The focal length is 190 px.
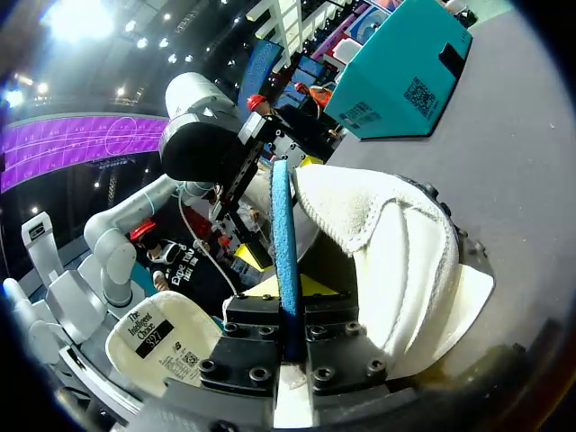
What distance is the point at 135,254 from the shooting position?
0.40 meters

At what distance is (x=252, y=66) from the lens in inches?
214.18

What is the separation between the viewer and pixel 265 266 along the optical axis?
17.9 cm

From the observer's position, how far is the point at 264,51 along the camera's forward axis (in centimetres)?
512.3

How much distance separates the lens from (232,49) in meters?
4.84

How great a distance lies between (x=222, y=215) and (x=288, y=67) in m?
7.53

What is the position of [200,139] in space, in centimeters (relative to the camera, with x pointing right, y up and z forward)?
(-8.5, 6.3, 15.4)

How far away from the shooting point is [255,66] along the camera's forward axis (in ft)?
17.84

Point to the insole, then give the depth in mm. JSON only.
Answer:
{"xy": [285, 261], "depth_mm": 82}

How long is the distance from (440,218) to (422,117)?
206mm

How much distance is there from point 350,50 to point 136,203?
7.87 metres

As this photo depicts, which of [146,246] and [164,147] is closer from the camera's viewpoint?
[164,147]

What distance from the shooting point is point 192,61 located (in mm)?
4032

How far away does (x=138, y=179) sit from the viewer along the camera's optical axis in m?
4.60

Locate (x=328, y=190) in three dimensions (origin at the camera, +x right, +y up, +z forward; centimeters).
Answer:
(1.6, 0.7, 8.2)

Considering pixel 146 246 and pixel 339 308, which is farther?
pixel 146 246

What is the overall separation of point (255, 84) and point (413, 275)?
292.62 inches

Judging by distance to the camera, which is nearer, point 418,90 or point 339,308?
point 339,308
